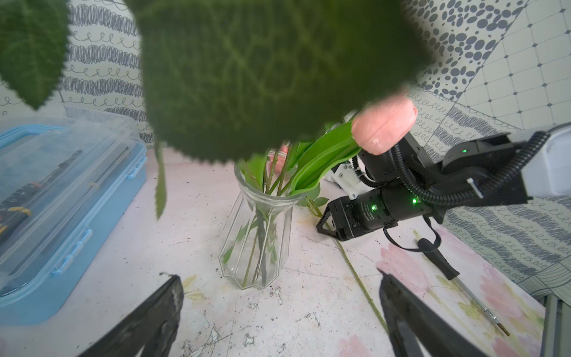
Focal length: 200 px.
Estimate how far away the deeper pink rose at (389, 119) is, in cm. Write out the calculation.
Actual span ≈ 4.1 cm
Opposite edges: (357, 142), (413, 104)
Span in pixels = √((413 - 357)² + (142 - 104)²) = 68 px
Depth = focal length × actual span / span in pixels = 200 × 4.1 / 68 = 12.1 cm
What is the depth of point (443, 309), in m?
0.362
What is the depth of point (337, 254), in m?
0.395
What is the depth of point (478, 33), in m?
0.486
